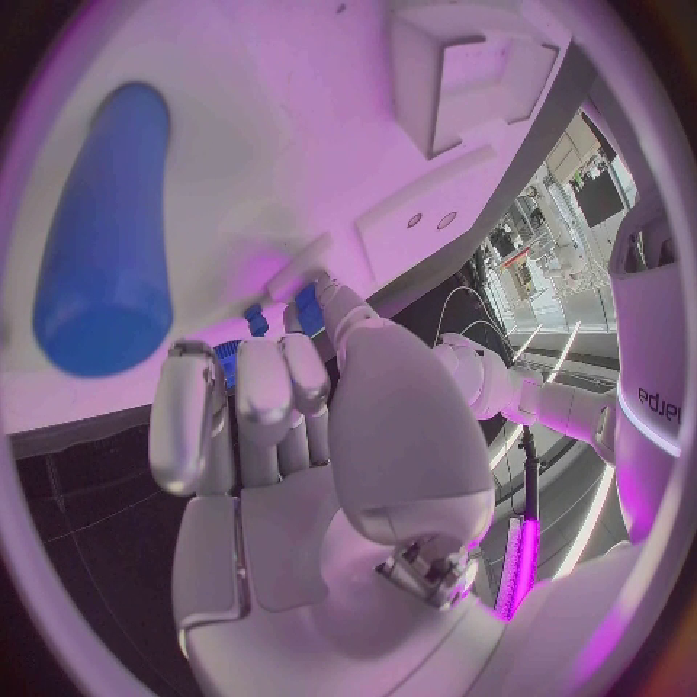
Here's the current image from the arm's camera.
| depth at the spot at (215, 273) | 8 centimetres. |
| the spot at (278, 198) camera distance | 7 centimetres. |
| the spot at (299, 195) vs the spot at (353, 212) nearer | The spot at (299, 195). |
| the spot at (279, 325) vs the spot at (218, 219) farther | The spot at (279, 325). |
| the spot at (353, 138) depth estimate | 6 centimetres. |
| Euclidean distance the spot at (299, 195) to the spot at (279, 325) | 12 centimetres. |
